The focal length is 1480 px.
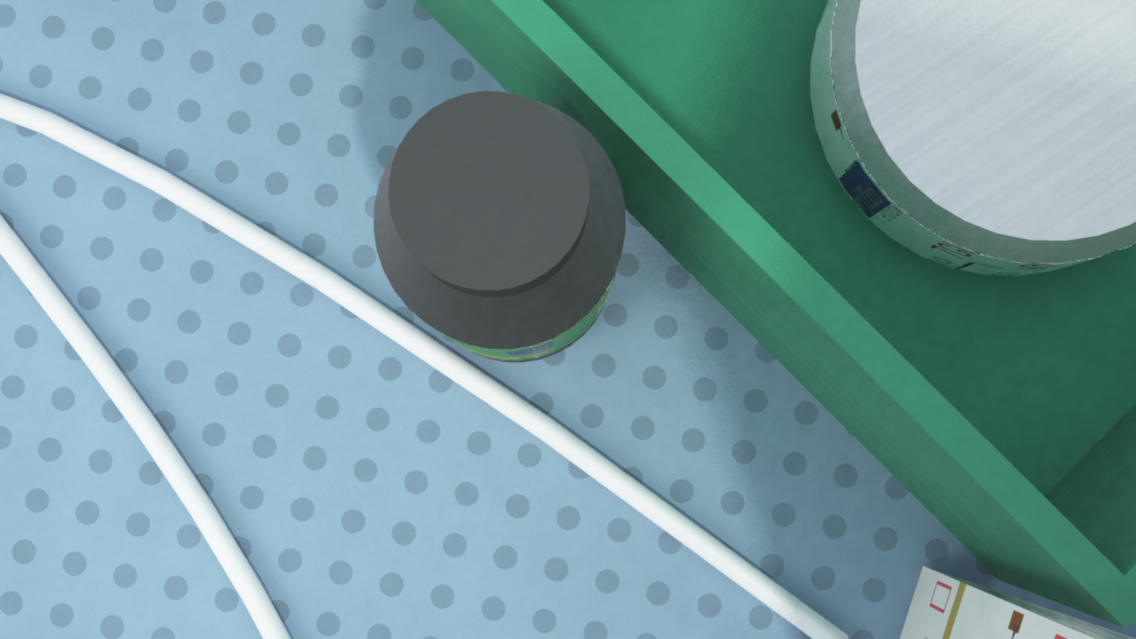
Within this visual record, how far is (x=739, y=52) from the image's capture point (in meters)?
0.330

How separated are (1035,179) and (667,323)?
0.084 m

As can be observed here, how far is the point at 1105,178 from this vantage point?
0.293m

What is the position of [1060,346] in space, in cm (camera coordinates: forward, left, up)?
(32.6, -10.8, -0.6)

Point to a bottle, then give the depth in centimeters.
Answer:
[500,224], 22.0 centimeters

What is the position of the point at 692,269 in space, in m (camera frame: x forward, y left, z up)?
(0.322, -0.027, 0.011)

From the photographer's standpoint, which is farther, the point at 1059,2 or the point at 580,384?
the point at 580,384

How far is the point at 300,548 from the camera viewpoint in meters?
0.326

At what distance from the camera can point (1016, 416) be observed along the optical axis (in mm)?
325

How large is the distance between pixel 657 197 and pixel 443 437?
80 mm

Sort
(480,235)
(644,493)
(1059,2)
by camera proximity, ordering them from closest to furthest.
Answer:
(480,235), (1059,2), (644,493)

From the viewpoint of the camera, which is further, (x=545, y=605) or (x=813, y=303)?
(x=545, y=605)

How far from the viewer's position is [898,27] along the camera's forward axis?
29.5 centimetres

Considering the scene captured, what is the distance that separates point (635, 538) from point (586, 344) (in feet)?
0.145

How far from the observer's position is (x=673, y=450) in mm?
328

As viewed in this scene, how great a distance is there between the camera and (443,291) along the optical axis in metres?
0.239

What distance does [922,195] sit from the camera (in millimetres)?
294

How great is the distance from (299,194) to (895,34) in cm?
13.4
